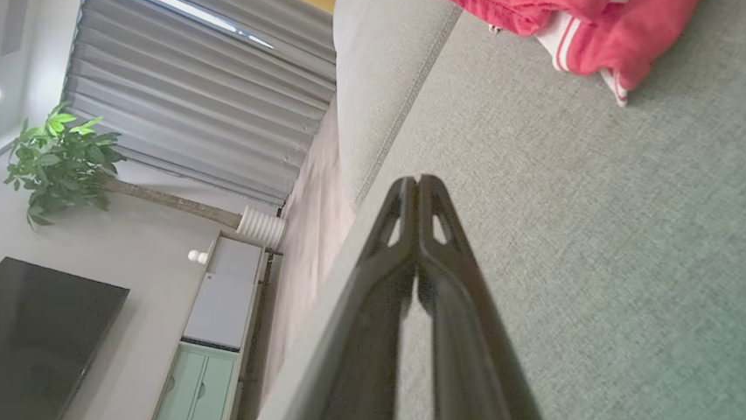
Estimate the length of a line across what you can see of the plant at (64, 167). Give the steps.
Real size: about 65.9 cm
Edges: (49, 114), (75, 206)
Size in pixels = sqrt((75 - 49)^2 + (206 - 114)^2) = 96 px
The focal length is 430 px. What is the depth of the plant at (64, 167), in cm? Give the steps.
Depth = focal length * real size / size in pixels = 430 * 65.9 / 96 = 295.2 cm
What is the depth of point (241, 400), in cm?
241.9
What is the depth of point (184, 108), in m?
3.650
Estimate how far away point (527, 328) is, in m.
0.176
